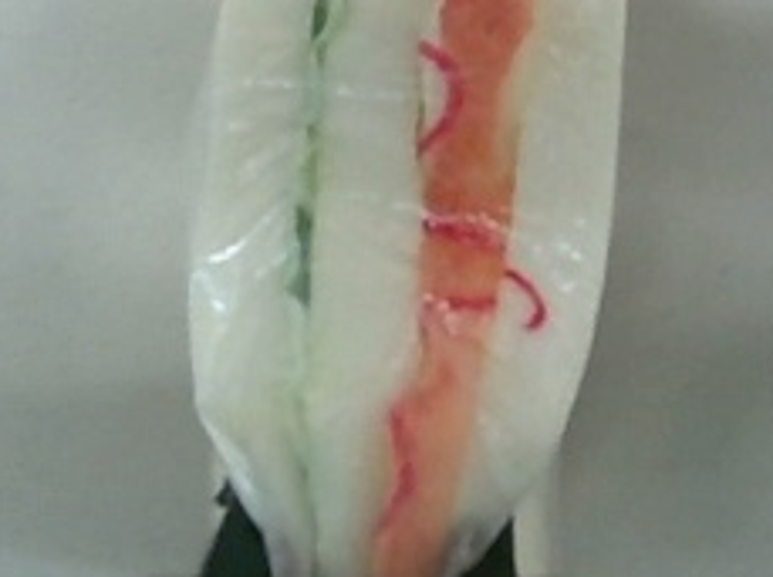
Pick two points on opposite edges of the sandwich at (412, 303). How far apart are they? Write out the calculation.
True size ~ 4.2 cm
Endpoints: (189, 285), (596, 318)
Size in the image = sqrt((596 - 189)**2 + (318 - 285)**2) = 408 px
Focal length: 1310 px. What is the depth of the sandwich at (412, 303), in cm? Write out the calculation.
Depth = focal length * true size / size in the image = 1310 * 4.2 / 408 = 13.5 cm
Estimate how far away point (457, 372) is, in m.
0.129
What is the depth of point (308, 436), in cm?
12.7
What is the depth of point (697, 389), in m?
0.221
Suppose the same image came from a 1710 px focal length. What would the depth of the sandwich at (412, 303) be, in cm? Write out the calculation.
Depth = focal length * true size / size in the image = 1710 * 4.2 / 408 = 17.6 cm
